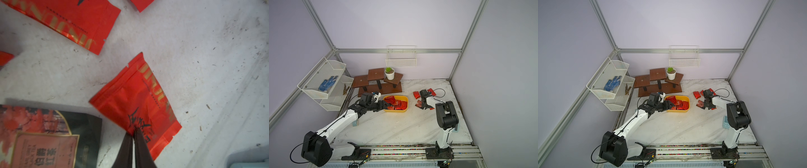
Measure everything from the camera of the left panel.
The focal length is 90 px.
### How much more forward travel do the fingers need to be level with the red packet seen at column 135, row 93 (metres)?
0.027 m

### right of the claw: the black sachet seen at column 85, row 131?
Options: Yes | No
No

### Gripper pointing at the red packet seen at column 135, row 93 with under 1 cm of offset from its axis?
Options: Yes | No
No

